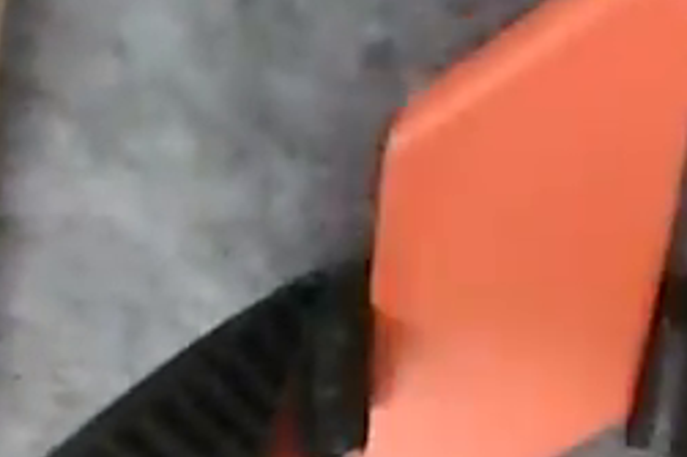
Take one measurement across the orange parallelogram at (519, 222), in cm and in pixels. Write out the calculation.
Actual span ≈ 2.8 cm
Opposite edges: (377, 193), (669, 253)
Apparent span = √((669 − 377)² + (253 − 193)²) = 298 px
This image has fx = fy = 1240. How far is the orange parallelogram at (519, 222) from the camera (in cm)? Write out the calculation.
Distance = focal length × actual span ÷ apparent span = 1240 × 2.8 ÷ 298 = 11.7 cm
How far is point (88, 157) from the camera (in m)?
0.124
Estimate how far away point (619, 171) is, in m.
0.112
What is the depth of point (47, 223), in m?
0.128
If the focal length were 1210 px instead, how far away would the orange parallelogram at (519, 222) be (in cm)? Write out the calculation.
Distance = focal length × actual span ÷ apparent span = 1210 × 2.8 ÷ 298 = 11.4 cm
